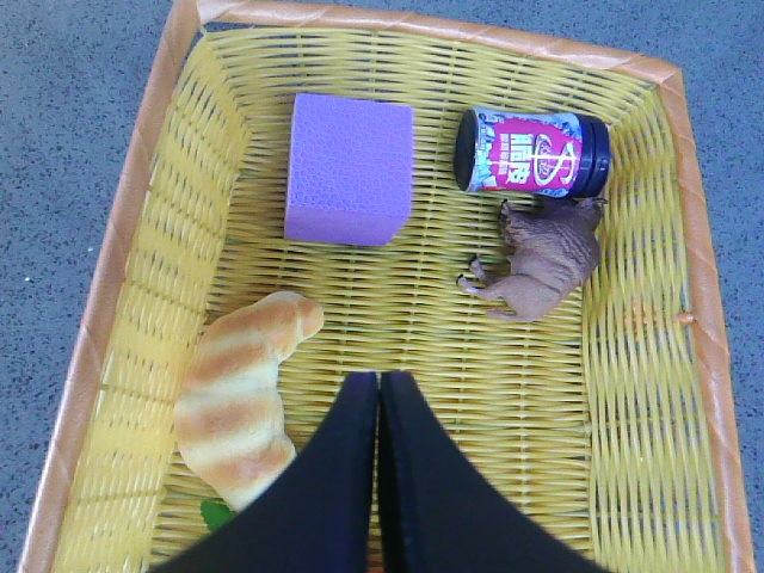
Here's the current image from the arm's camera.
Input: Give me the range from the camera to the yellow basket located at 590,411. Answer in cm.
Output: Approximately 32.5 centimeters.
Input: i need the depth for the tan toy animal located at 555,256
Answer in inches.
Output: Approximately 12.7 inches.
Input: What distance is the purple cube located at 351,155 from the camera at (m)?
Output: Approximately 0.290 meters.
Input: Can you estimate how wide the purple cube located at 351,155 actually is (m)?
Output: Approximately 0.061 meters.
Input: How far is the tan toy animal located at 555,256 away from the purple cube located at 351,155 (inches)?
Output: Approximately 4.9 inches.
